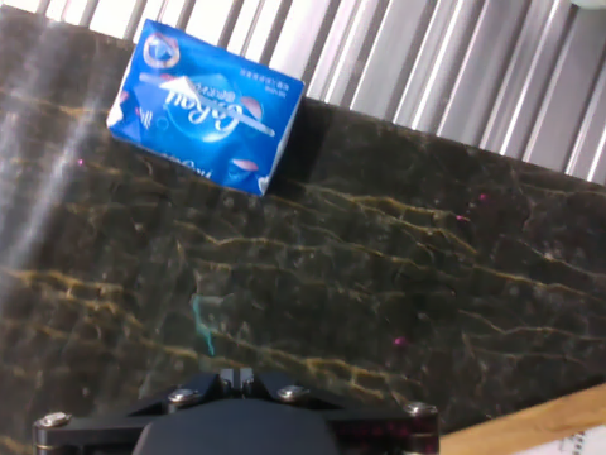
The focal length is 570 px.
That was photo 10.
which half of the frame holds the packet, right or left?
left

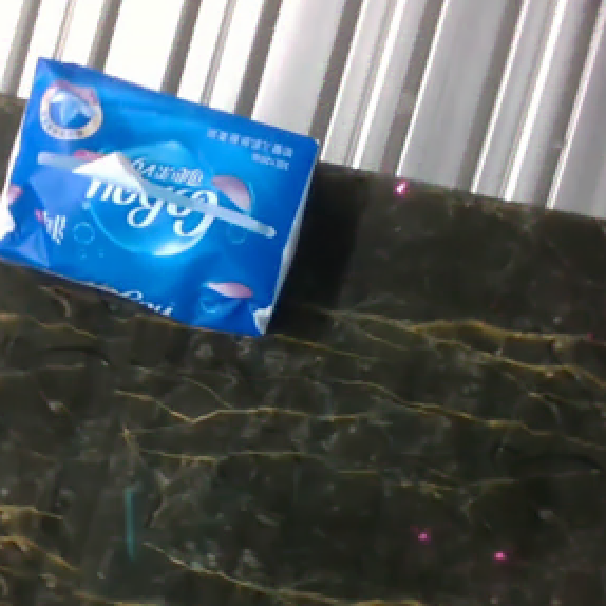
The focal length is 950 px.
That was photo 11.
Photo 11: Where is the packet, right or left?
left

